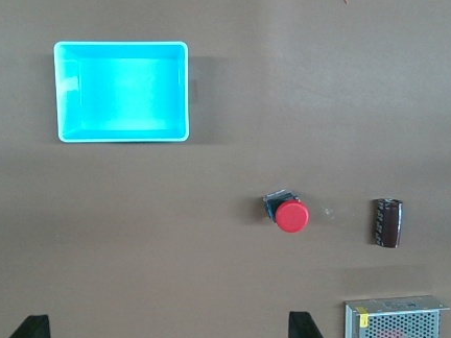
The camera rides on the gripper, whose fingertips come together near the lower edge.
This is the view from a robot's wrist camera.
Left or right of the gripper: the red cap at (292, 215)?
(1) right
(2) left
1
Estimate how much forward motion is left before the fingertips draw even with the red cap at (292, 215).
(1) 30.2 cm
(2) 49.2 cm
1
